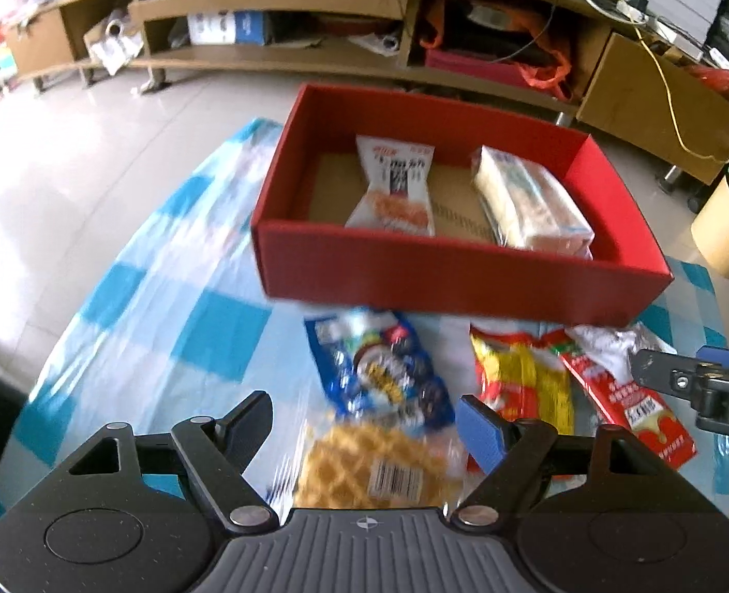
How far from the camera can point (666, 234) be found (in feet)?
2.39

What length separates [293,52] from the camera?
77.3 centimetres

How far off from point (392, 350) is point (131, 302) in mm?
192

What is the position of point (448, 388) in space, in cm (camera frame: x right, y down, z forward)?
(5.2, 5.7, 23.2)

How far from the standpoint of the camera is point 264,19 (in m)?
0.73

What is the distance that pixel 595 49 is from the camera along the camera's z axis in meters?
0.60

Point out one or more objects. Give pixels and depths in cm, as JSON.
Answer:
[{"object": "red-and-yellow packet", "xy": [523, 381], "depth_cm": 21.7}, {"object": "blue cookie packet", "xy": [381, 369], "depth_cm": 22.0}, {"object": "wrapped bread loaf", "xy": [532, 200], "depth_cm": 27.5}, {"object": "waffle packet", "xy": [372, 468], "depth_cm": 16.2}]

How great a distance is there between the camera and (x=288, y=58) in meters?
0.76

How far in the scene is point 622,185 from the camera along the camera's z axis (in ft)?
0.89

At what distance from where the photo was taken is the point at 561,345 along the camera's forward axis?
244 millimetres

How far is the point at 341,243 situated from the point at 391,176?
0.408 feet

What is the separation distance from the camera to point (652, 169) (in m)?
0.87

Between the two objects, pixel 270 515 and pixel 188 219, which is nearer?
pixel 270 515

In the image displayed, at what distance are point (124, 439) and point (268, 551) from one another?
0.05 metres

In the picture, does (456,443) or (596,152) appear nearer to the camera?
(456,443)

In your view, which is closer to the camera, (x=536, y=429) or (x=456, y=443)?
(x=536, y=429)

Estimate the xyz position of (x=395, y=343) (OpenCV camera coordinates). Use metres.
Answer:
(0.019, 0.028, 0.234)

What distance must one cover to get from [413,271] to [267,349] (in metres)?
0.10
